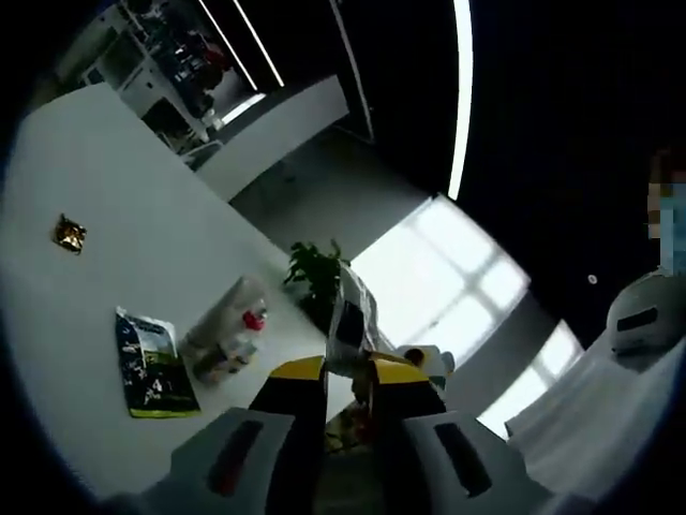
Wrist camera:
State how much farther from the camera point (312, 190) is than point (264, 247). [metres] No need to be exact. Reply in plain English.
Estimated 2.0 m.

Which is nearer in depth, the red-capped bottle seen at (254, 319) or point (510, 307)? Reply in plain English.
The red-capped bottle seen at (254, 319), by the look of it.

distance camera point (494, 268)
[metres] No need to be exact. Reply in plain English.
2.3 m.

